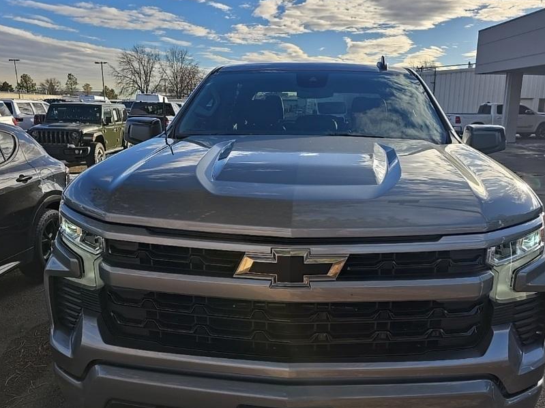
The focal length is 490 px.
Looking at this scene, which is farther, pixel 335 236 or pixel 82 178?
pixel 82 178

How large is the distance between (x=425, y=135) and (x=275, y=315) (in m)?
1.78

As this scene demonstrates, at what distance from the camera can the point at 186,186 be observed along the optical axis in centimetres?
189

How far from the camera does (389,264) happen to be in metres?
1.63

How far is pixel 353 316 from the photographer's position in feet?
5.50

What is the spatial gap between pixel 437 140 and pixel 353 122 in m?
0.53

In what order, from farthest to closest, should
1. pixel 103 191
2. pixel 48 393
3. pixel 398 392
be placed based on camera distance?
pixel 48 393, pixel 103 191, pixel 398 392

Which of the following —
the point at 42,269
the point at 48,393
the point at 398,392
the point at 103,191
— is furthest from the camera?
the point at 42,269

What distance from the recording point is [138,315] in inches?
71.1

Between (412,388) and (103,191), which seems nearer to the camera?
(412,388)

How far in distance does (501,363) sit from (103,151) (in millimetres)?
13513

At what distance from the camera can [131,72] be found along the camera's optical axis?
7540 centimetres

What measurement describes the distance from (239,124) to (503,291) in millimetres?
1956

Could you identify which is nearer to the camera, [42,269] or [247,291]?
[247,291]

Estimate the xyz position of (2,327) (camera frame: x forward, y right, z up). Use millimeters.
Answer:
(3864, -2105, -972)

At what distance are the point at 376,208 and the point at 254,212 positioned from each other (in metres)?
0.43

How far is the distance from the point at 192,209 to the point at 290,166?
513 mm

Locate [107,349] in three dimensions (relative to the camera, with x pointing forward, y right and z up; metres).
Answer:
(1.78, -0.60, -0.53)

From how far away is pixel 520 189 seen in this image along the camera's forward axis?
1.97 m

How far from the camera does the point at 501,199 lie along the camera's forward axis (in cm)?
181

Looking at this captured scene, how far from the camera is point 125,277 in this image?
68.6 inches

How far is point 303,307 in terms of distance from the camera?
5.49ft

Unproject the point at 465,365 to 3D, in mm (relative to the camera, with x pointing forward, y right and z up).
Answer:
(1627, 669, -561)
